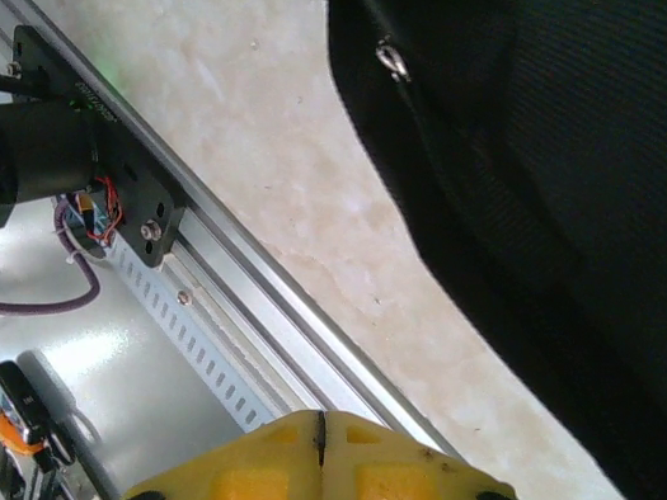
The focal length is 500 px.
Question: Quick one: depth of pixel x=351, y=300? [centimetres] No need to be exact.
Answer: 25 cm

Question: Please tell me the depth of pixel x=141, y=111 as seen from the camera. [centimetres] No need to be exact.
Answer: 31 cm

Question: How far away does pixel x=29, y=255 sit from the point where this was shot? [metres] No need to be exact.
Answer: 0.49 m

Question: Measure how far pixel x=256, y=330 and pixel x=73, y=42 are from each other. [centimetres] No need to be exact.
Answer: 23 cm

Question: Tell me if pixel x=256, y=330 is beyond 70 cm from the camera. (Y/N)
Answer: N

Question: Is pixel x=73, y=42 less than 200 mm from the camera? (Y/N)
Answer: N

